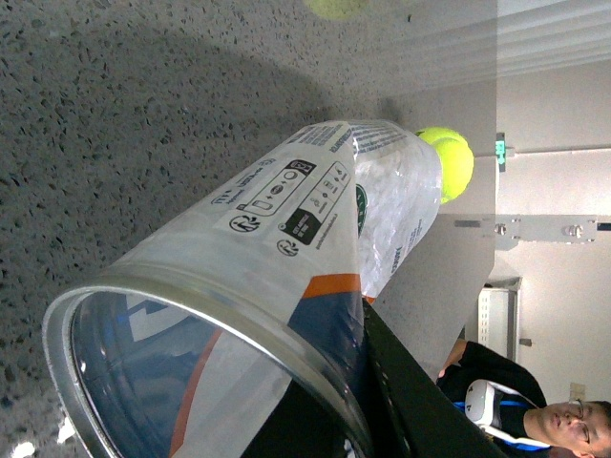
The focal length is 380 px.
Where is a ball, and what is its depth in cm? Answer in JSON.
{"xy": [451, 145], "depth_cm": 31.0}
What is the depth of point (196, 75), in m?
0.155
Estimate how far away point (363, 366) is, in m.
0.073
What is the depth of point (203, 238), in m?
0.078
